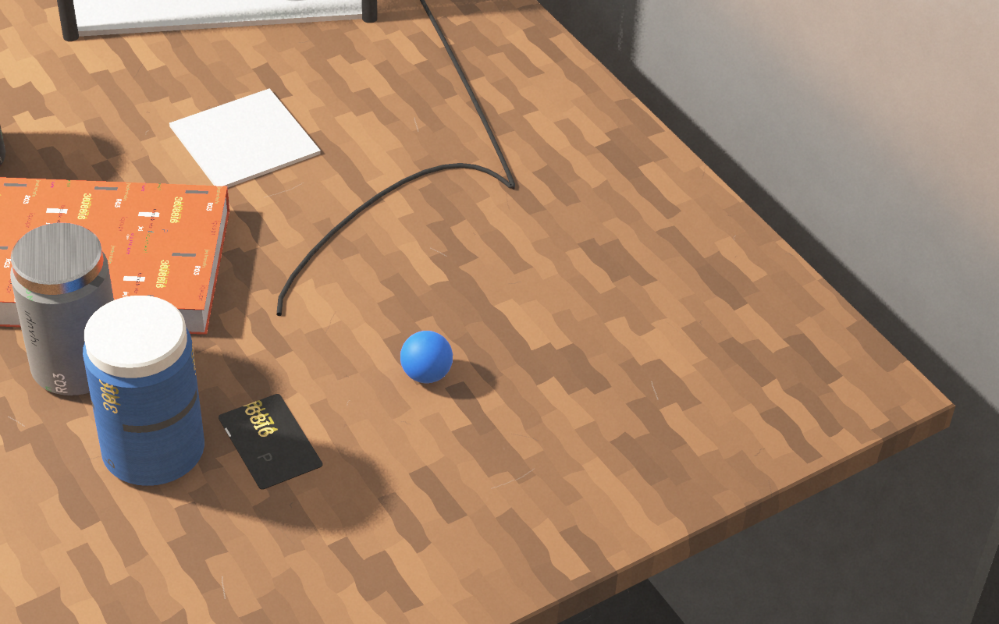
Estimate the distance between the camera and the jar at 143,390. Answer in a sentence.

That's 1.38 meters.

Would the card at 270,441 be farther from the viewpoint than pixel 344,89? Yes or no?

No

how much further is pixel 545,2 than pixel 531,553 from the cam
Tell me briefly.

Something like 0.67 meters.

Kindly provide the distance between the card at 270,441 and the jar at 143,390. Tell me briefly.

Approximately 0.15 meters.

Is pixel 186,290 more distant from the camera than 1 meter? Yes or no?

Yes

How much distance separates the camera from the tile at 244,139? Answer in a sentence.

The camera is 1.75 meters from the tile at 244,139.

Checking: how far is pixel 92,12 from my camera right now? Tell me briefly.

About 1.88 meters.

